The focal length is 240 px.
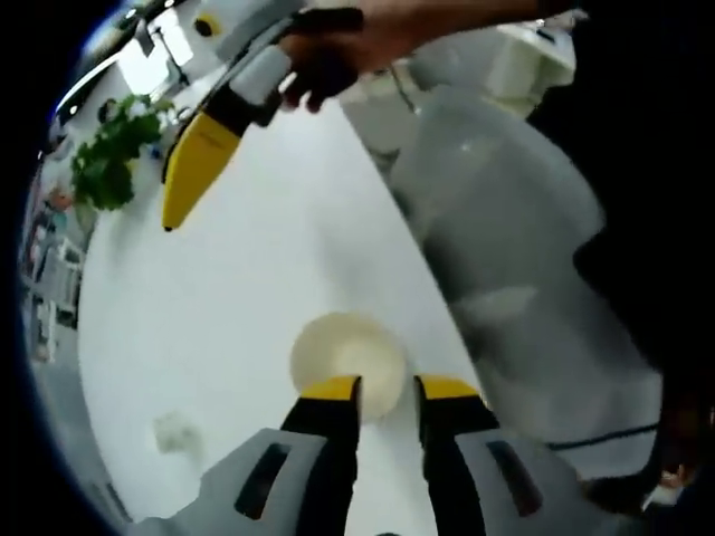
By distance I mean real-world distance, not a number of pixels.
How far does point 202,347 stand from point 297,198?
0.25 meters

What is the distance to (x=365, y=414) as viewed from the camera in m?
0.12

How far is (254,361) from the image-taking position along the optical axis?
0.24m

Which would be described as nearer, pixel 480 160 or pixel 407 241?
pixel 480 160

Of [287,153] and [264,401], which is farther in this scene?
[287,153]

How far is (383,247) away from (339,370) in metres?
0.17

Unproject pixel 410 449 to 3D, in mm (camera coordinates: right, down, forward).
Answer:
(29, 183, 199)

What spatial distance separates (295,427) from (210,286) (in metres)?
0.30

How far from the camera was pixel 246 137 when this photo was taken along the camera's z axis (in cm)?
38.7

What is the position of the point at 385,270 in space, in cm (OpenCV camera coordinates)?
(0.3, -0.5, 26.8)

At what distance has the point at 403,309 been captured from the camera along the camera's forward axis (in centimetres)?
25.2

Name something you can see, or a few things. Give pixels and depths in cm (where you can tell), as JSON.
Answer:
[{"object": "white table", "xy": [257, 279], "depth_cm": 27.2}, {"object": "plant", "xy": [111, 162]}]

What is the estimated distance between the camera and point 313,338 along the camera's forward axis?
14.2 cm

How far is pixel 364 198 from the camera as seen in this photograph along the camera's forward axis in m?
0.30

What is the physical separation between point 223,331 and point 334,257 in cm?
17.7

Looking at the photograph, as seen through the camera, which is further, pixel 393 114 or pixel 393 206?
pixel 393 114

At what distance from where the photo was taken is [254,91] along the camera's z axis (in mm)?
69

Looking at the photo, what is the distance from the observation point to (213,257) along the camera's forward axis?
0.29 m
